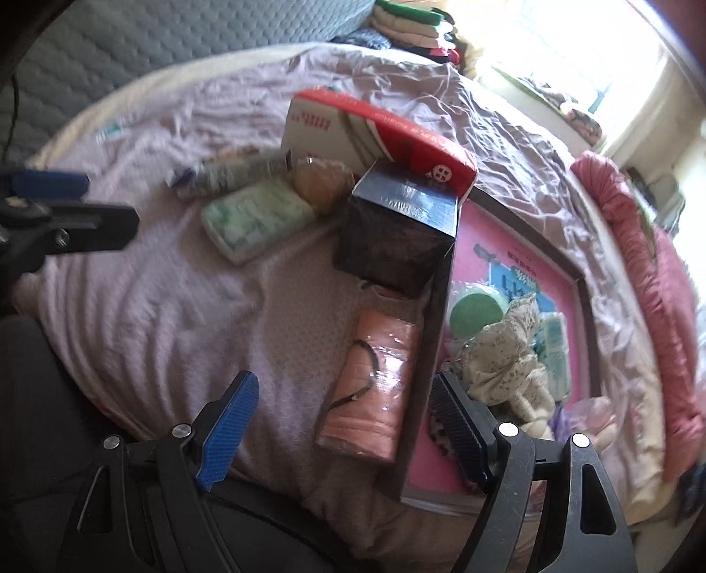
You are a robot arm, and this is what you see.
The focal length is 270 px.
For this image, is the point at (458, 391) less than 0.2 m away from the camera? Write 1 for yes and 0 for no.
1
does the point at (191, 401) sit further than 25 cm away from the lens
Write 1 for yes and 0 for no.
0
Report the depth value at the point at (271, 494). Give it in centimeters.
13.4 cm
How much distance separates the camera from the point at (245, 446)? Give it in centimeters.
13.6 cm
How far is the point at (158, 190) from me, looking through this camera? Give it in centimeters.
18.7 cm
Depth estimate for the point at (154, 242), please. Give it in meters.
0.165 m
